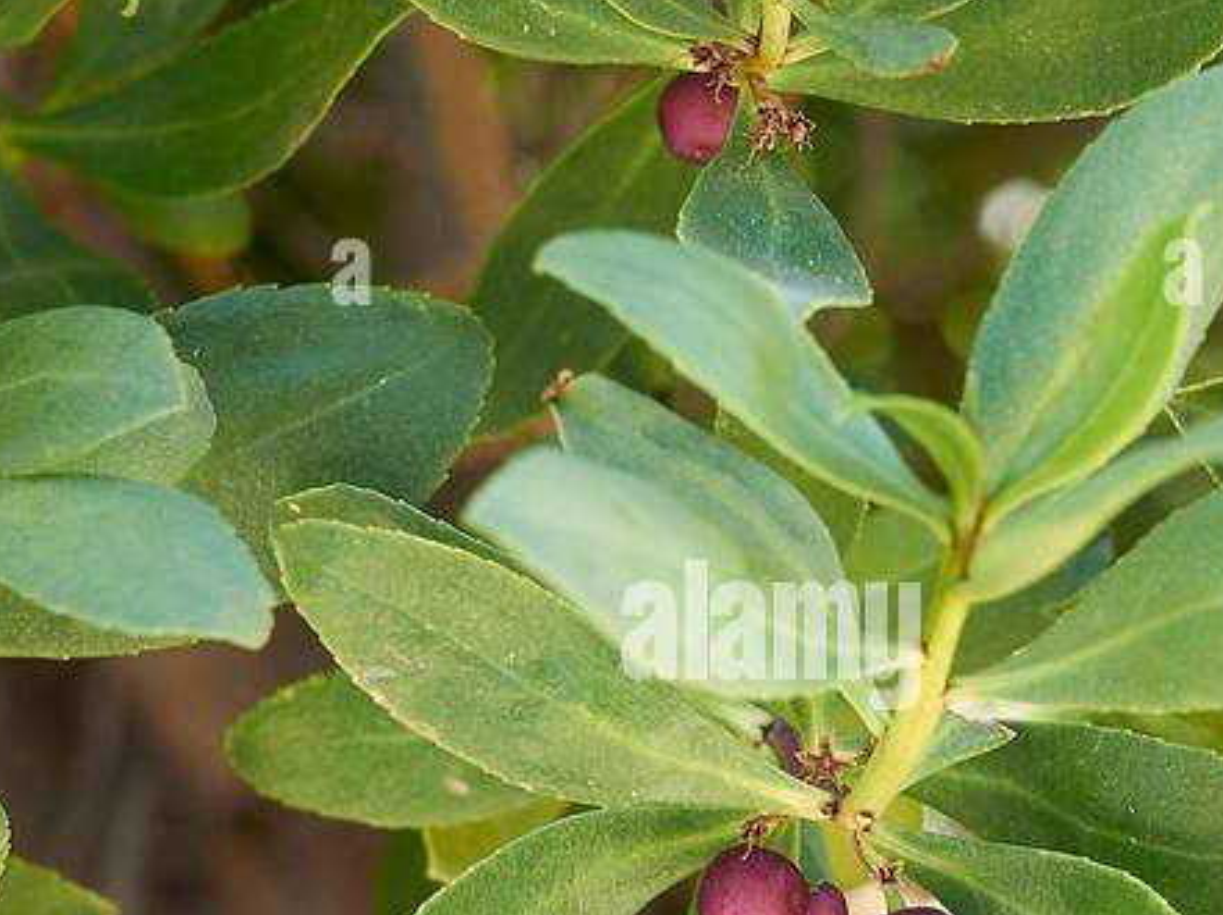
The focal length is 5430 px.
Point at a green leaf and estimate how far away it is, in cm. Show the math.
Location: (514, 675)
Edge pixels: (278, 550), (797, 808)
Apparent span = √((797 − 278)² + (808 − 550)²) = 580 px
Actual span ≈ 3.9 cm
Distance = focal length × actual span ÷ apparent span = 5430 × 3.9 ÷ 580 = 36.5 cm
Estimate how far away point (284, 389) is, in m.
0.41
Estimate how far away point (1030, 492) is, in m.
0.35
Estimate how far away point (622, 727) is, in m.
0.37
